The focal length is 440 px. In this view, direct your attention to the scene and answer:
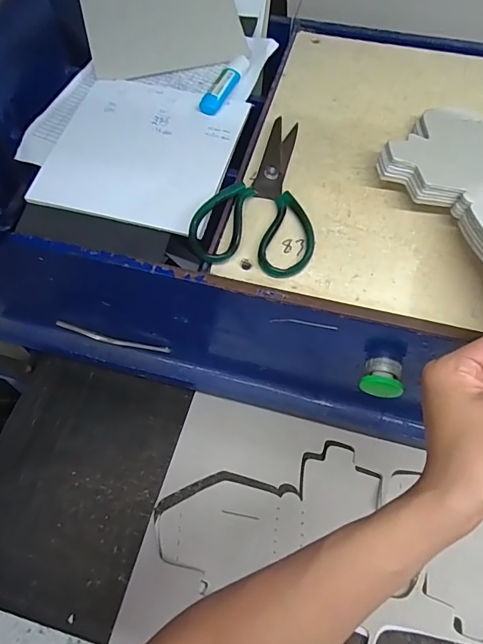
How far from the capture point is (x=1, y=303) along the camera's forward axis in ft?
1.82

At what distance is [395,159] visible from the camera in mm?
409

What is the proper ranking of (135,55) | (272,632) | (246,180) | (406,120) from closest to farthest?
(272,632) < (246,180) < (406,120) < (135,55)

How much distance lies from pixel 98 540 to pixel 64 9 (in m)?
0.68

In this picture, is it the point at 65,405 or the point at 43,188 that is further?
the point at 65,405

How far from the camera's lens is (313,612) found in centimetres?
28.9

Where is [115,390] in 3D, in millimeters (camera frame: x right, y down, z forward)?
(-190, 104, 657)

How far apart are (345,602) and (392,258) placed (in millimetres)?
277

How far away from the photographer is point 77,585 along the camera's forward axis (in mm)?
536

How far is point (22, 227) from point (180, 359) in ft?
0.76

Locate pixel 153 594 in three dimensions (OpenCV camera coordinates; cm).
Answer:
(-10.3, 31.9, 51.0)

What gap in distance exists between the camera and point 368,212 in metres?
0.43

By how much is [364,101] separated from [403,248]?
219 mm

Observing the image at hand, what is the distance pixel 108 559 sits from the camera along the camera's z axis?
547mm

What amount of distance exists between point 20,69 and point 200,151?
241 millimetres

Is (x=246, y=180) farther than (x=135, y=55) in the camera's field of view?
No

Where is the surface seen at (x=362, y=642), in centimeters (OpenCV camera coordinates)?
(13.9, 36.7, 50.0)

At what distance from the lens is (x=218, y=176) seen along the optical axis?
1.539 feet

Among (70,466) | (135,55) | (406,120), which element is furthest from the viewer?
(70,466)

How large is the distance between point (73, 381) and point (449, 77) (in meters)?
0.65

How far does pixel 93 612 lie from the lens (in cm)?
52.2

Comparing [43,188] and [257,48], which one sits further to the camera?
[257,48]

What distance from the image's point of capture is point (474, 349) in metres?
0.30
